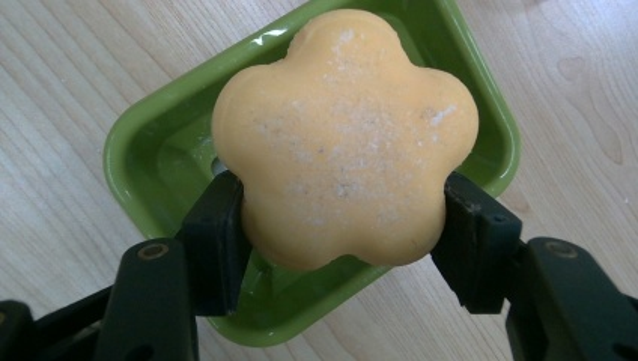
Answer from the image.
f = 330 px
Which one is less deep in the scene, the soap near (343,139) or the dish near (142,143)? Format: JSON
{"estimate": "soap"}

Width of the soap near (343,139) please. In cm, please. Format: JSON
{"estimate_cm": 5.5}

